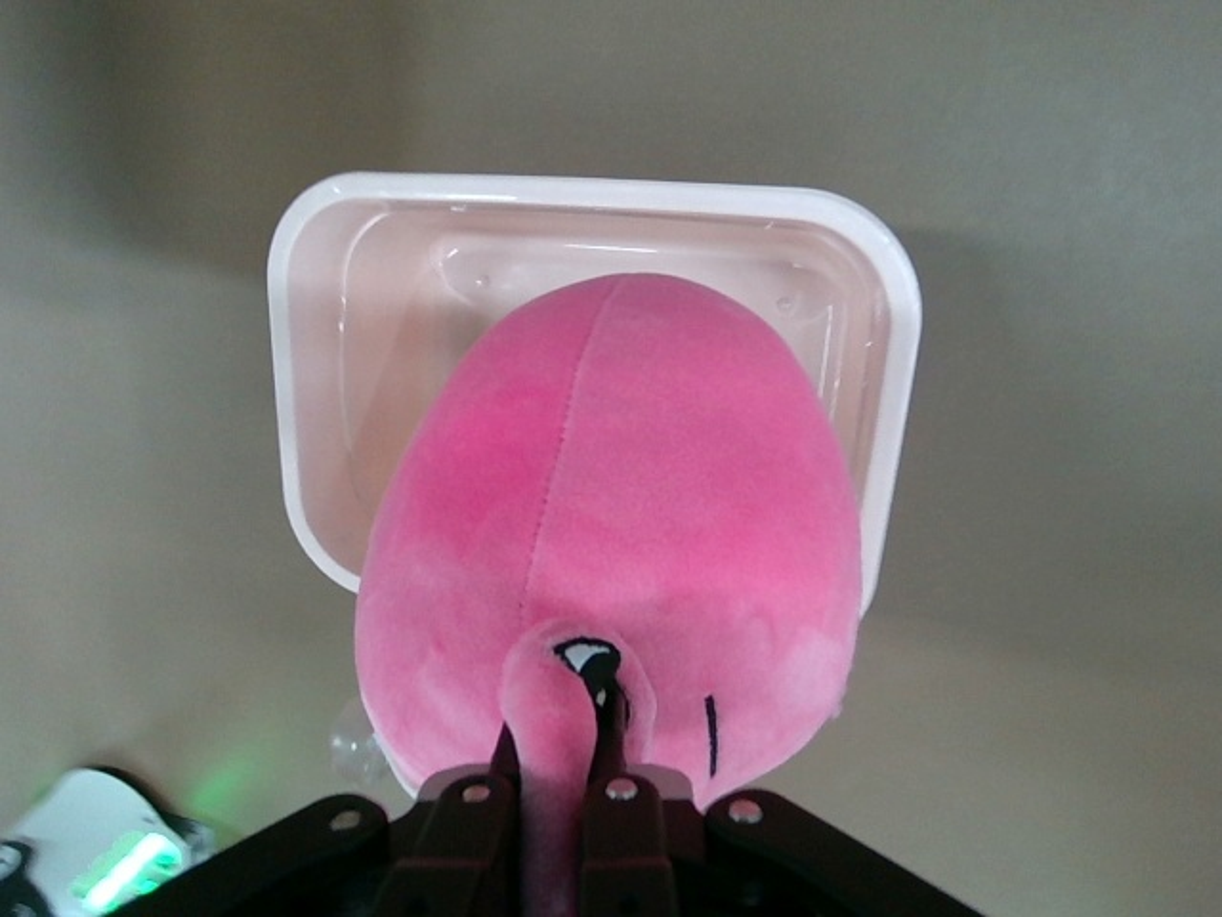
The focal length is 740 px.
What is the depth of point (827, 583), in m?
0.20
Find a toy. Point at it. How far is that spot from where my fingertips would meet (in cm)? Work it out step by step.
Where the fingertips would meet: at (567, 730), depth ≈ 16.4 cm
Toy: at (617, 501), depth ≈ 16.7 cm
Forward = object depth − fingertip depth = 16.7 − 16.4 = 0.3 cm
Right of the fingertips ≈ 1.1 cm
Down from the fingertips ≈ -5.1 cm
Total distance = √(forward² + right² + down²) = √(0.3² + 1.1² + (-5.1)²) = 5.2 cm
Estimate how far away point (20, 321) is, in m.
0.62
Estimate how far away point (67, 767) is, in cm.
77.1
